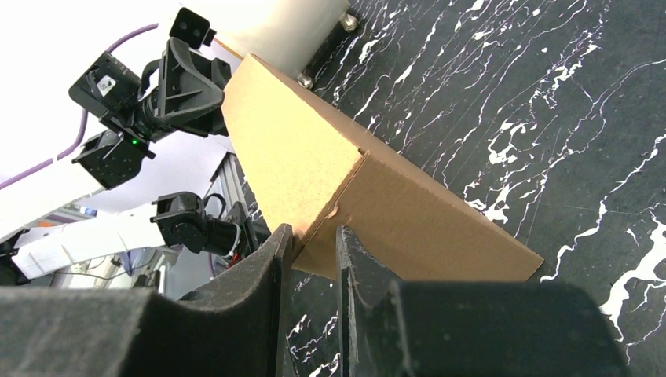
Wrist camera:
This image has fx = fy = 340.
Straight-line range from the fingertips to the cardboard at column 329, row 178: 2.4 centimeters.
